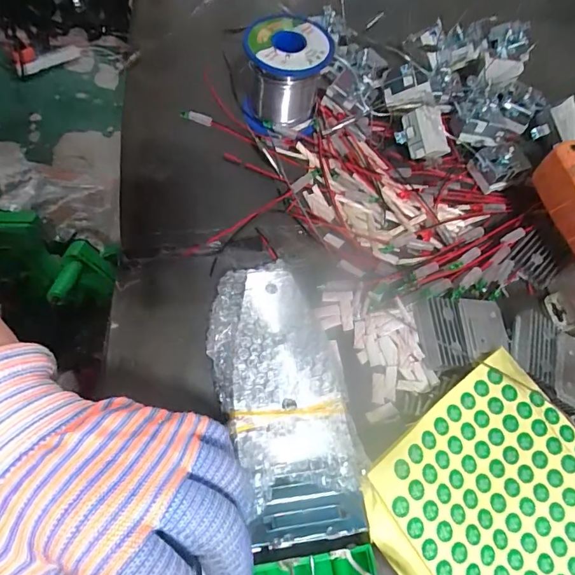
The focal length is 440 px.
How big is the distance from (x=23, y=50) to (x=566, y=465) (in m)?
1.783

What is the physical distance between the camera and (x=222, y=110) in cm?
36.7

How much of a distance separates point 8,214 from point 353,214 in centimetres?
74.4

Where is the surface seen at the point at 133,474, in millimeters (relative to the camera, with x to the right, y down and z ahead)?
(-59, 71, 169)

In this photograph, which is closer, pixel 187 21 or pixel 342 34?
pixel 187 21

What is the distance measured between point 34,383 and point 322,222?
0.687 feet

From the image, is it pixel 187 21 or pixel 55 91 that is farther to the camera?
pixel 55 91

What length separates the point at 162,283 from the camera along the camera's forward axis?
292 mm

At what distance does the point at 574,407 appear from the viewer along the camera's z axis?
0.886 ft

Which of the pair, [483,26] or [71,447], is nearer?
[71,447]

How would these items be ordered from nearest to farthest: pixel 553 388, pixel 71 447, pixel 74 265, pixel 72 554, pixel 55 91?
1. pixel 72 554
2. pixel 71 447
3. pixel 553 388
4. pixel 74 265
5. pixel 55 91

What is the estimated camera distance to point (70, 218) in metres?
0.928

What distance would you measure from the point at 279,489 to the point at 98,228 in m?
0.910

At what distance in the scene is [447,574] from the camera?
0.215 metres

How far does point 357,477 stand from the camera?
0.217 m

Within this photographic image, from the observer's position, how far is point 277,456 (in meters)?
0.223

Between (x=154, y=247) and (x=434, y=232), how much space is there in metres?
0.200

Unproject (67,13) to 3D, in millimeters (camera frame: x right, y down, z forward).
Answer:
(-846, -1053, 1706)

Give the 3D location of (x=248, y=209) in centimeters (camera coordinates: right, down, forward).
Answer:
(-2.9, -5.7, 32.7)

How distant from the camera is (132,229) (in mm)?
309

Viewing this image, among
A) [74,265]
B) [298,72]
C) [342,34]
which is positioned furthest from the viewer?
[74,265]

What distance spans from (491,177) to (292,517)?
11.38 inches

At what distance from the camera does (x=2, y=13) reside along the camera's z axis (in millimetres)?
1731
